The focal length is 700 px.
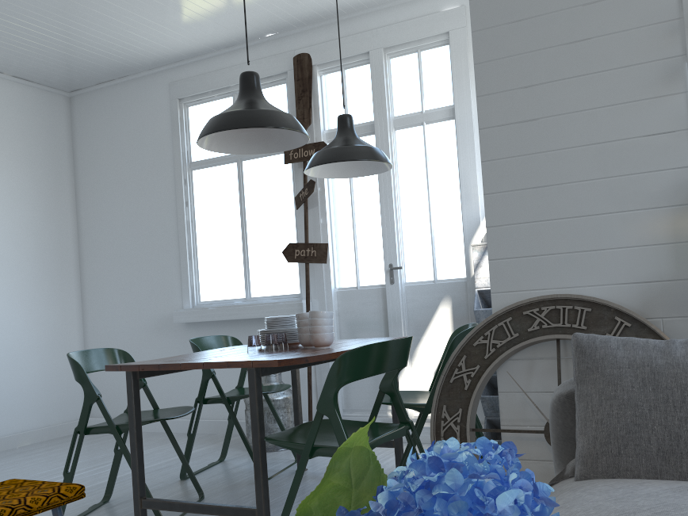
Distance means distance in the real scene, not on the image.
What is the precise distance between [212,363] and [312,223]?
3.11 metres

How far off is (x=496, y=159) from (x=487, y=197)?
0.17m

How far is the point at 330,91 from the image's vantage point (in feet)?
20.8

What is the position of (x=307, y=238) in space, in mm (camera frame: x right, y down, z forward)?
(-320, -171, 6134)

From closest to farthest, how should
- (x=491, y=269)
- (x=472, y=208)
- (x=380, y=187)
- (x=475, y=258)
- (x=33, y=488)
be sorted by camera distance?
(x=33, y=488)
(x=491, y=269)
(x=475, y=258)
(x=472, y=208)
(x=380, y=187)

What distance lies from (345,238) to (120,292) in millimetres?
2681

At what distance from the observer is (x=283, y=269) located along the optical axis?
21.4ft

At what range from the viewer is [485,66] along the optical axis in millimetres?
3178

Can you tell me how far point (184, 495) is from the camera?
4.50m

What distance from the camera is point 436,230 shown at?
5.83 m

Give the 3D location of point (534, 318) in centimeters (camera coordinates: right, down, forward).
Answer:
(81, 26, 297)

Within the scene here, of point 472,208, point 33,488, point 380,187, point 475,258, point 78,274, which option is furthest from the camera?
point 78,274

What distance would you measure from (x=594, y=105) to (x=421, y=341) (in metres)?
3.22

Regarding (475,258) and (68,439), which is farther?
(68,439)

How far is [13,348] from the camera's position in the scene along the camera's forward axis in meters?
6.89

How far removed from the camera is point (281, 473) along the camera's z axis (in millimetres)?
4908

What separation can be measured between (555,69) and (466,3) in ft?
9.64

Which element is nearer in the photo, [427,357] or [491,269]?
[491,269]

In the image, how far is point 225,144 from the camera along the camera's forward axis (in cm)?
435

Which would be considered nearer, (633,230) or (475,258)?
(633,230)

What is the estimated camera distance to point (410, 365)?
5882 millimetres

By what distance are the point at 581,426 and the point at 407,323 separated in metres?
3.58

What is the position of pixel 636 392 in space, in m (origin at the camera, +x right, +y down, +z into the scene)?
(0.95, 0.44, 2.25)
